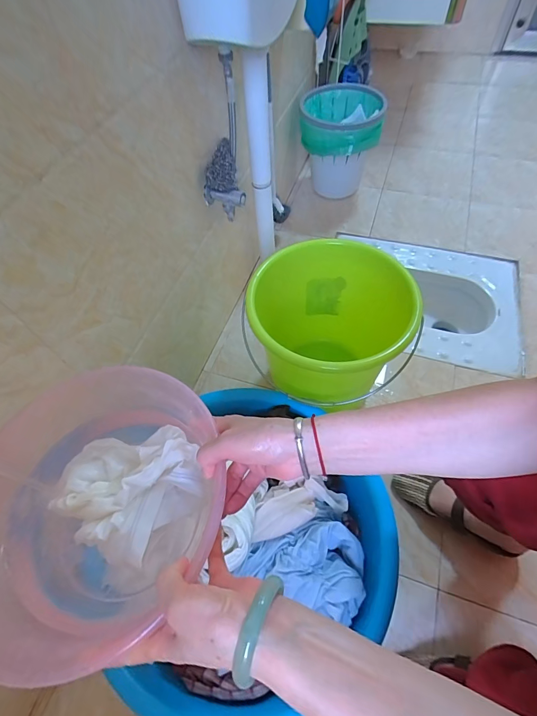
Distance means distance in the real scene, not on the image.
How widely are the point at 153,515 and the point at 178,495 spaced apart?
0.033m

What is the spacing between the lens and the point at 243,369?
0.917 m

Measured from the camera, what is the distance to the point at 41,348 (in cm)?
44.6

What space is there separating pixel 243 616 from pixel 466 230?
4.107ft

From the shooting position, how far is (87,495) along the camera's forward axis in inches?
15.96

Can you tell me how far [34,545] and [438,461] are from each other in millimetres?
442

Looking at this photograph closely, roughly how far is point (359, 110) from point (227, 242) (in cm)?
64.1

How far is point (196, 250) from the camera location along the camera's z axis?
0.754m

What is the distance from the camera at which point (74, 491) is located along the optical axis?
1.338 ft

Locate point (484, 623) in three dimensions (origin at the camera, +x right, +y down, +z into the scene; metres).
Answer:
(0.379, 0.464, 0.623)

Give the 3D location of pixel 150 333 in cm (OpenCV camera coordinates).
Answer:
(-21.7, -4.4, 65.1)

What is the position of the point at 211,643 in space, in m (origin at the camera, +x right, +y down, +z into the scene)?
(-0.037, 0.188, 0.234)

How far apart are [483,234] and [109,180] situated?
1122mm

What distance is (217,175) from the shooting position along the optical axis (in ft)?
2.273

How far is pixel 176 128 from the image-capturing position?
0.584 metres

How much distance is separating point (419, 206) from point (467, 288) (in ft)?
1.100

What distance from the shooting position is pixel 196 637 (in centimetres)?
24.1

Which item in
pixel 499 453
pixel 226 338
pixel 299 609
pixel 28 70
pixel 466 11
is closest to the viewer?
pixel 299 609

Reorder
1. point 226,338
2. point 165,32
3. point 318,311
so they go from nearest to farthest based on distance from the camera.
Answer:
point 165,32 < point 318,311 < point 226,338

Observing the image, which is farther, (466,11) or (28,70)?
(466,11)

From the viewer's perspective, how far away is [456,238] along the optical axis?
1.132m

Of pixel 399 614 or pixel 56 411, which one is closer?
pixel 56 411

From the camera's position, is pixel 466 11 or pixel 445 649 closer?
pixel 445 649
